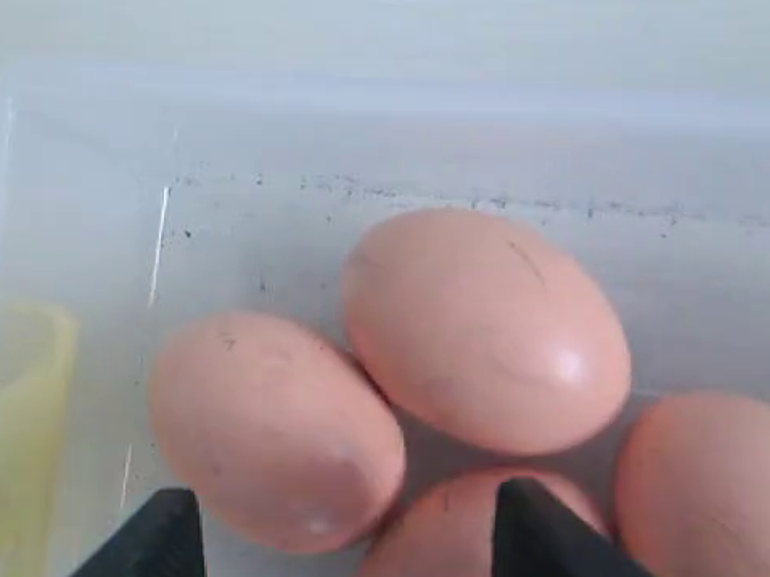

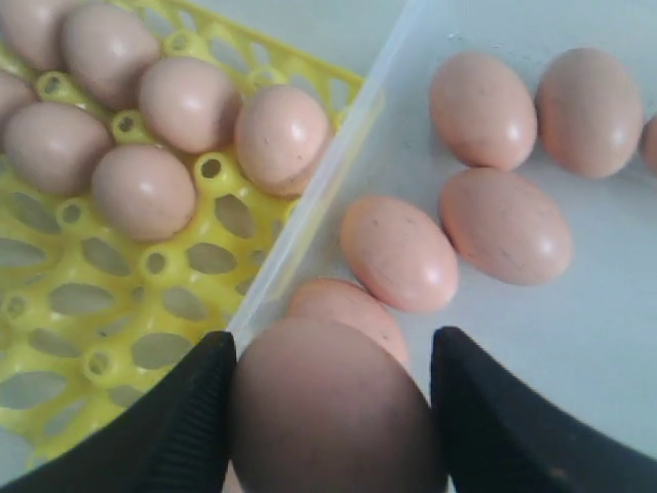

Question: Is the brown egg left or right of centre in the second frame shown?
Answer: Right

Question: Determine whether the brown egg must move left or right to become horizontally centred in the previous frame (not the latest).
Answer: Right

